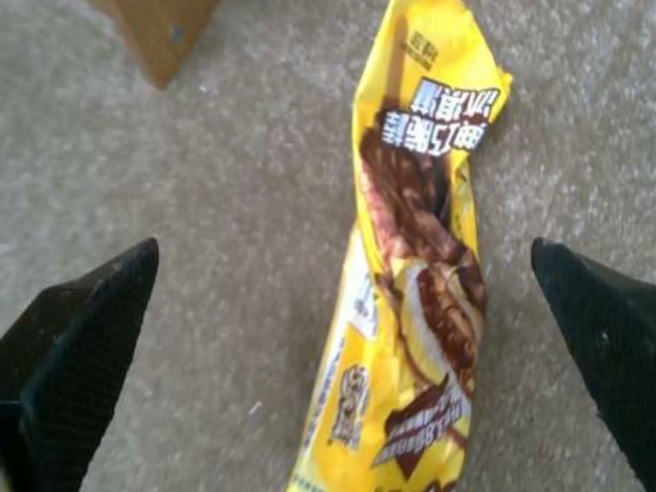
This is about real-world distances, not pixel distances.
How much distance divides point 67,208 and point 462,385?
0.19 meters

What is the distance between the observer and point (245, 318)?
0.19 m

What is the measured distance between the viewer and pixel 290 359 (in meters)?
0.19

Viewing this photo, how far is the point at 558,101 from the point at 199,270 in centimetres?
18.5

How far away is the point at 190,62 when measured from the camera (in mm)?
226

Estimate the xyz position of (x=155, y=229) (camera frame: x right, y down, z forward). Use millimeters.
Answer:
(-84, -6, 203)

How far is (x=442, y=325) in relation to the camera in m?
0.16

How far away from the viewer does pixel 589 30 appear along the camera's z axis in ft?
0.74

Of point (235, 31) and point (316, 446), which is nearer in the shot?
point (316, 446)

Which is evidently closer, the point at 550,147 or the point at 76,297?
the point at 76,297

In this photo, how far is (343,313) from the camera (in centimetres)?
16.9

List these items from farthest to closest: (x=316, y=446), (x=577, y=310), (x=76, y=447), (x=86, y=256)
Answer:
(x=86, y=256), (x=316, y=446), (x=577, y=310), (x=76, y=447)

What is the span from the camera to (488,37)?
0.22m

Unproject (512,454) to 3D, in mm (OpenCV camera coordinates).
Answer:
(75, 64, 177)

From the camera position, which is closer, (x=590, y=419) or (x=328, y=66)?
(x=590, y=419)

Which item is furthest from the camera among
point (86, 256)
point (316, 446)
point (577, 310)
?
point (86, 256)

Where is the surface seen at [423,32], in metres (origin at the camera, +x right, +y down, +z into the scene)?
(0.039, -0.066, 0.177)

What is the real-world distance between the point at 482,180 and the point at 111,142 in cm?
18.6

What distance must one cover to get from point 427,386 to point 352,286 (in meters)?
0.04

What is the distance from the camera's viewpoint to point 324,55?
0.23m

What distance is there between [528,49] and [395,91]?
0.298 feet

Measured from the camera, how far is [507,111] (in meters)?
0.21

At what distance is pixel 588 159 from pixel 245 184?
0.16 m
